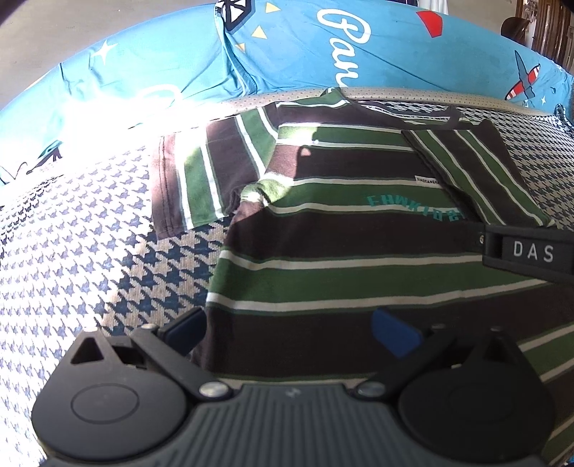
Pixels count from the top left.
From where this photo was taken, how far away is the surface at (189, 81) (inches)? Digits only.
12.2
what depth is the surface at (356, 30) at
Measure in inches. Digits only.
11.8
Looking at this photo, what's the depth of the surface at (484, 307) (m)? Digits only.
0.163
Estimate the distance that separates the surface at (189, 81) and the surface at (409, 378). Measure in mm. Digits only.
409
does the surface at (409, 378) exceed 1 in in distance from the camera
yes
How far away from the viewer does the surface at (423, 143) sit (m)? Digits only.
0.269
